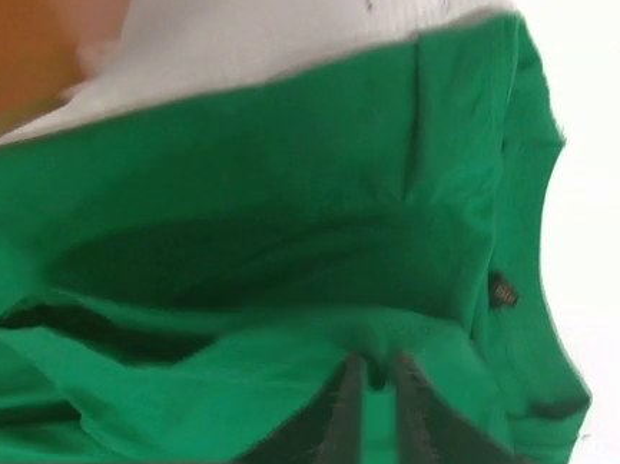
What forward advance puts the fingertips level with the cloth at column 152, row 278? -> 3.1 in
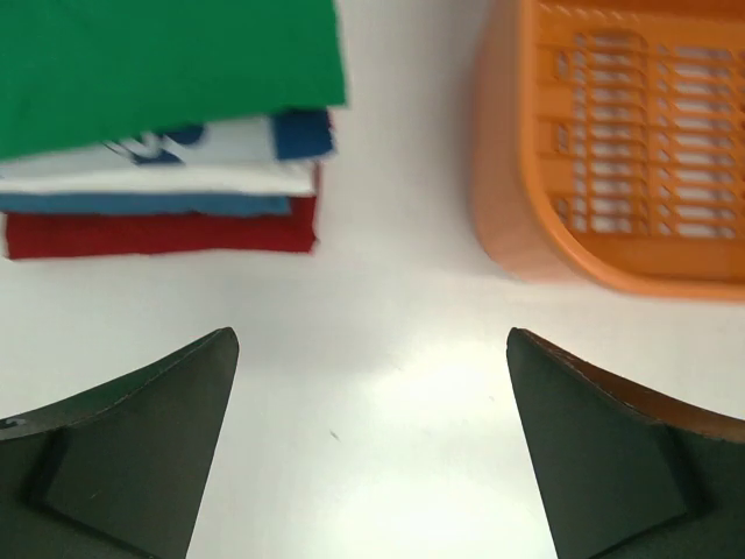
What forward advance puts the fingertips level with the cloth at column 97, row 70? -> 6.8 in
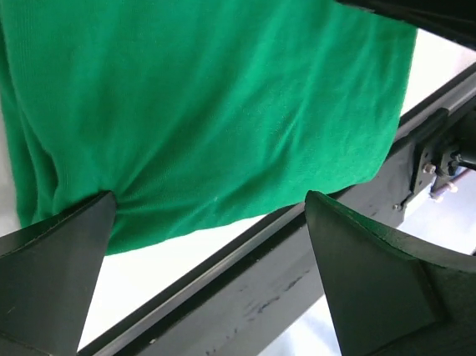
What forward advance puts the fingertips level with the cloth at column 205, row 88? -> 1.1 in
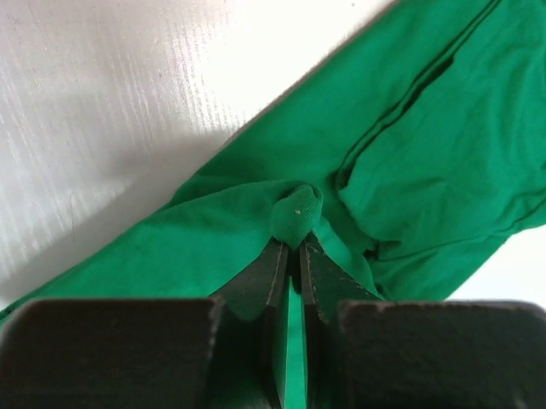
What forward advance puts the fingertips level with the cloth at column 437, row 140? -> 3.8 in
